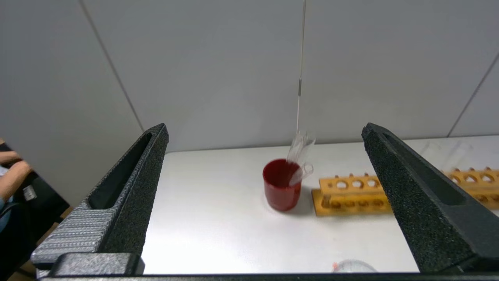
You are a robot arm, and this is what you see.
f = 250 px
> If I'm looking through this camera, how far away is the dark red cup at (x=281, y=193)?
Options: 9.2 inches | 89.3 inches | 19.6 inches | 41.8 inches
19.6 inches
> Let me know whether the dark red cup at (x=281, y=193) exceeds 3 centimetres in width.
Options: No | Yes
Yes
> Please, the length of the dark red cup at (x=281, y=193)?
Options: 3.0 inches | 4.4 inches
4.4 inches
